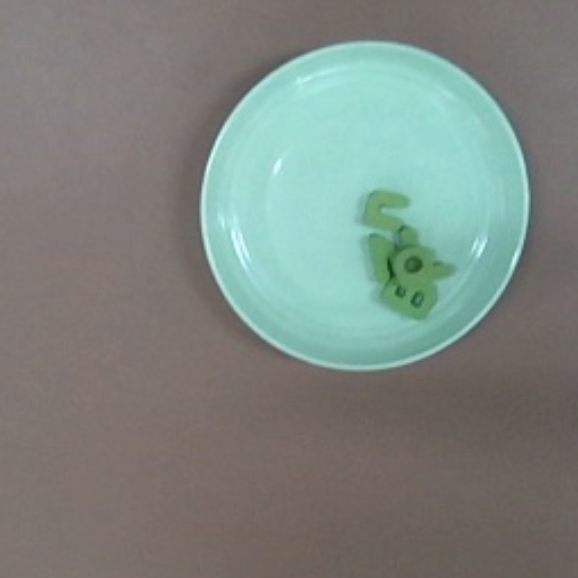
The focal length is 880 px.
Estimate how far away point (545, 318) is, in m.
0.574
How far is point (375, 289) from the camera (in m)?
0.567
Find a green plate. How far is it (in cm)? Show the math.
Location: (354, 119)
Opposite edges: (202, 205), (529, 205)
Size in pixels = 529 − 202 = 327 px
True size ≈ 19.8 cm
Depth = focal length × true size ÷ size in pixels = 880 × 19.8 ÷ 327 = 53.3 cm
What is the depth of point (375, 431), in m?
0.592
